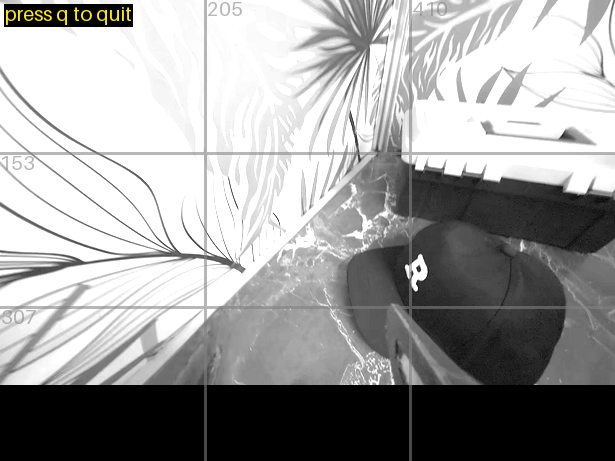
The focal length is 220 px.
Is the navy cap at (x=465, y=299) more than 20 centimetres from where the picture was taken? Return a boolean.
true
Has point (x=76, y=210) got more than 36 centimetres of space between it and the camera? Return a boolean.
false
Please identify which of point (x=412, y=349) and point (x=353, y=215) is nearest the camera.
Point (x=412, y=349), I think.
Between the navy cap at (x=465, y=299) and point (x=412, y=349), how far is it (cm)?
Best guess: 23.3 centimetres.
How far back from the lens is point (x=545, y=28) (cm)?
I'd say 38.7 centimetres.
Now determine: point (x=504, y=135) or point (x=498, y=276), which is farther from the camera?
Point (x=504, y=135) is further away.
